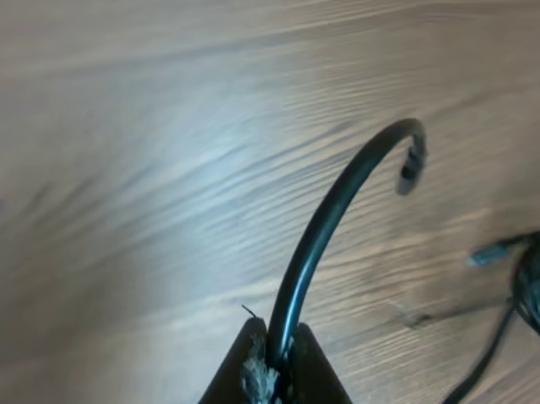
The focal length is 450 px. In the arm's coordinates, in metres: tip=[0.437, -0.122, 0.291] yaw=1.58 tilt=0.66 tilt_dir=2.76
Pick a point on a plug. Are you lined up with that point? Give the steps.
Plug: at (414, 171)
Where the gripper would land, going straight down: (181, 275)
Error right in the picture ≈ 0.221 m
Error up in the picture ≈ 0.100 m
Picture right, in the arm's axes = (cos(yaw), sin(yaw)) = (cos(1.58), sin(1.58)) = (-0.009, 1.000)
Picture up, in the arm's axes = (-sin(yaw), cos(yaw)) = (-1.000, -0.009)
Move = error right × picture right + error up × picture up = 0.221 × (-0.009, 1.000) + 0.100 × (-1.000, -0.009) = (-0.102, 0.220) m
Target = tip + move = (0.437, -0.122) + (-0.102, 0.220) = (0.335, 0.098) m
Length of the move = √((-0.102)² + 0.220²) = 0.242 m
Lined up (within 0.02 m)? 0.242 ≥ 0.02, so no
